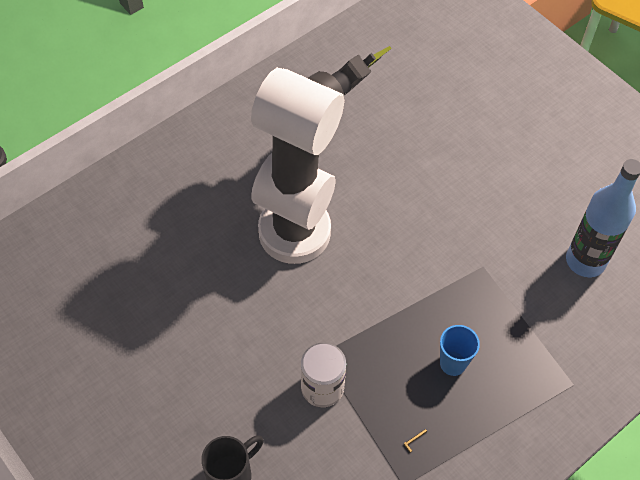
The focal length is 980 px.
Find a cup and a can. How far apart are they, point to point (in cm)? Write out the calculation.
Cup: at (458, 348), depth: about 169.8 cm
Can: at (323, 374), depth: about 157.3 cm
Offset in the image plane: about 23.7 cm
Depth offset = 169.8 - 157.3 = 12.5 cm
Straight-line distance = sqrt(offset in the image plane^2 + depth offset^2) = sqrt(23.7^2 + 12.5^2) = 26.8 cm
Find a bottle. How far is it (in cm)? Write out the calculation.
Pixel: (604, 223)
Edge pixels: (587, 207), (627, 227)
Size in pixels = sqrt((627 - 587)^2 + (227 - 207)^2) = 45 px
True size: about 7.4 cm
Depth = focal length * true size / size in pixels = 980 * 7.4 / 45 = 161.2 cm
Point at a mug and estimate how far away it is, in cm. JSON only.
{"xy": [229, 458], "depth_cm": 161.2}
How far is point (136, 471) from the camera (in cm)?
160.3
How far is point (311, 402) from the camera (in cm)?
165.0
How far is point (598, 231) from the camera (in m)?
1.668
